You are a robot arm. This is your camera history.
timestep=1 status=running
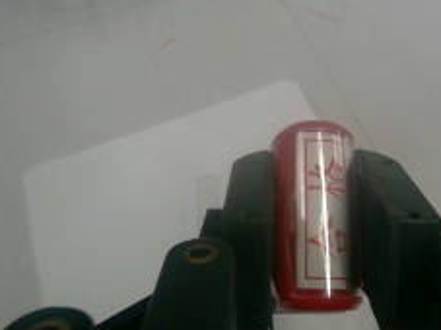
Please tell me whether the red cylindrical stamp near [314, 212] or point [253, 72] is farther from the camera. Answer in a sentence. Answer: Of the pair the red cylindrical stamp near [314, 212] and point [253, 72], the one farther out is point [253, 72].
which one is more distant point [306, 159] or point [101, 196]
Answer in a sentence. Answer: Comparing how far point [306, 159] and point [101, 196] are from the camera, the farther is point [101, 196].
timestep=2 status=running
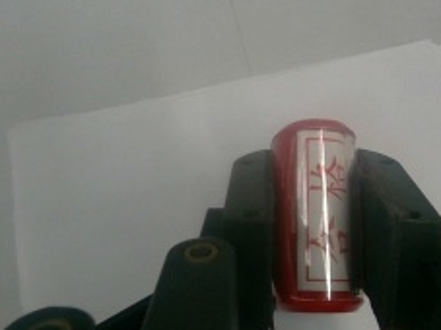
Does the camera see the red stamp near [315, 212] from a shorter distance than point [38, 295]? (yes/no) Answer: Yes
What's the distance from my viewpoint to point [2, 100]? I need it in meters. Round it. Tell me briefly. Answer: The distance from the camera to point [2, 100] is 0.15m.
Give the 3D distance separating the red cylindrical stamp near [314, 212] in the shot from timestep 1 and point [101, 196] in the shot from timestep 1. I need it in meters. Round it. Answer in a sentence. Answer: Taking depth into account, the red cylindrical stamp near [314, 212] in the shot from timestep 1 and point [101, 196] in the shot from timestep 1 are 0.15m apart.
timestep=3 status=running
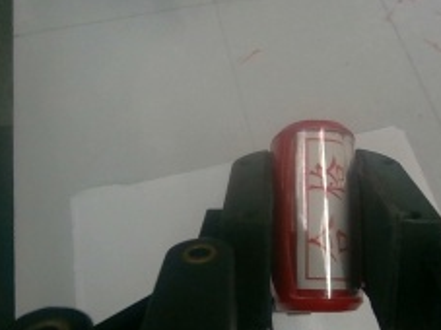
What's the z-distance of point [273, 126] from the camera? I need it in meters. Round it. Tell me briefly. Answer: The distance between the lens and point [273, 126] is 0.20m.
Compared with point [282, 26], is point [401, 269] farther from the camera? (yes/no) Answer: No
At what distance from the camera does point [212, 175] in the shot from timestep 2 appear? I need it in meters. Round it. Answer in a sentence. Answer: In camera coordinates, point [212, 175] in the shot from timestep 2 has a depth of 0.14m.
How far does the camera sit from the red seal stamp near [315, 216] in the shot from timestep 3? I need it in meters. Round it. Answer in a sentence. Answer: The range from the camera to the red seal stamp near [315, 216] in the shot from timestep 3 is 0.09m.
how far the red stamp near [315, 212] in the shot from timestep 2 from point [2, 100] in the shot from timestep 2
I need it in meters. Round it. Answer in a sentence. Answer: The red stamp near [315, 212] in the shot from timestep 2 and point [2, 100] in the shot from timestep 2 sit about 0.12m from each other.
